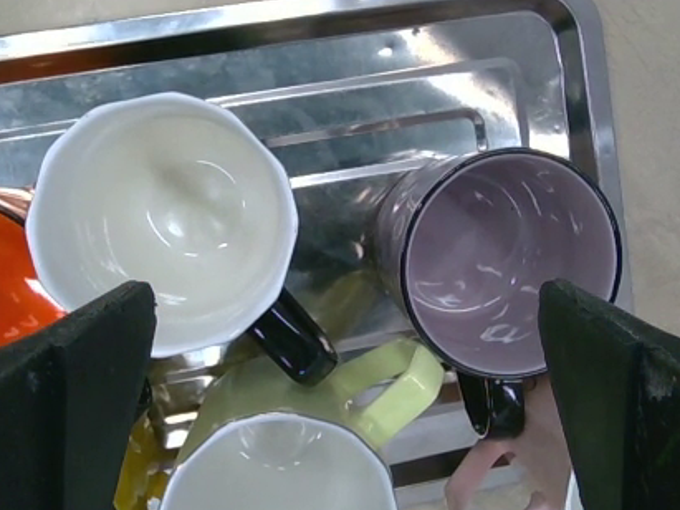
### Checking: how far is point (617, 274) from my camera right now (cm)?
25.2

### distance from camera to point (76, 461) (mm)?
109

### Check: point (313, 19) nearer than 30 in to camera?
yes

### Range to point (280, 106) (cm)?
31.6

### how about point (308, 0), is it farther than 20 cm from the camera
yes

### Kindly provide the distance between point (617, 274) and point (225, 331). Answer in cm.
15.2

